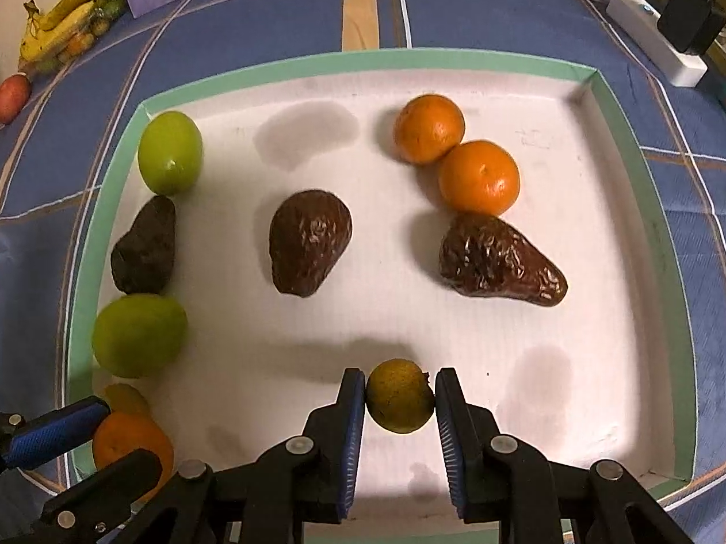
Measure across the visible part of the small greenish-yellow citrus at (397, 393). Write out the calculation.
True span ≈ 2.8 cm
Edge pixels: (388, 359), (409, 433)
Span in pixels = √((409 − 388)² + (433 − 359)²) = 77 px
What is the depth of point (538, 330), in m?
0.145
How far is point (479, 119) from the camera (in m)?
0.177
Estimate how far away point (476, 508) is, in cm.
6.6
